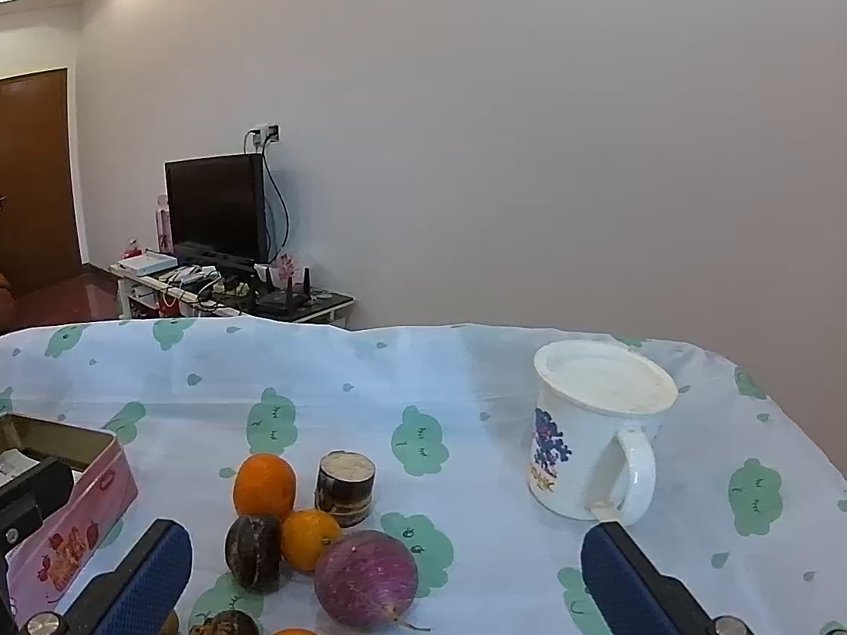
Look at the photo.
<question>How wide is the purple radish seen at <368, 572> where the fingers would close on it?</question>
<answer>50 mm</answer>
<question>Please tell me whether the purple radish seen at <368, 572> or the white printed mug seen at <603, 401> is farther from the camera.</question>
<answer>the white printed mug</answer>
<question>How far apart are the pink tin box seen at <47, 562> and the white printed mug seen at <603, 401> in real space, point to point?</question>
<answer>339 mm</answer>
